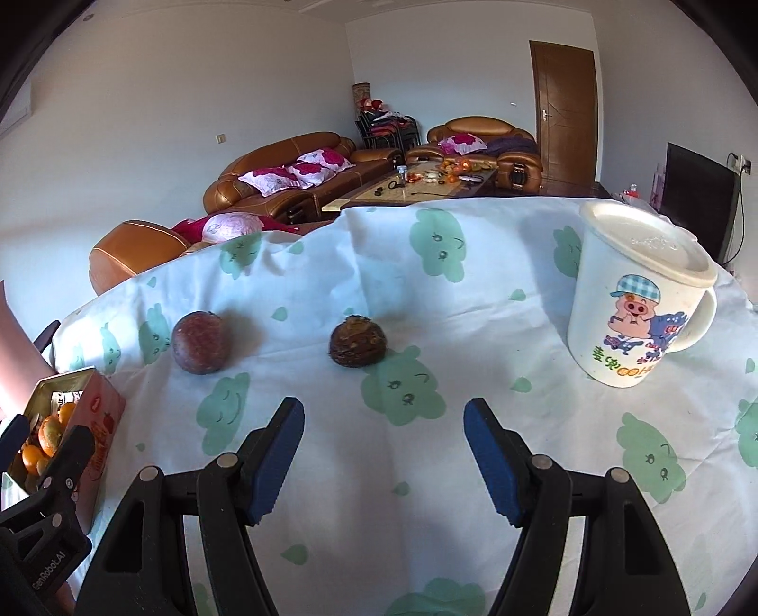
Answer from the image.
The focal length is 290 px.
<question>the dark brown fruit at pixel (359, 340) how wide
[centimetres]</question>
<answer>around 3.8 cm</answer>
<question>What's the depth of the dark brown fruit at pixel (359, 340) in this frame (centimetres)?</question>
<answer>around 18.5 cm</answer>
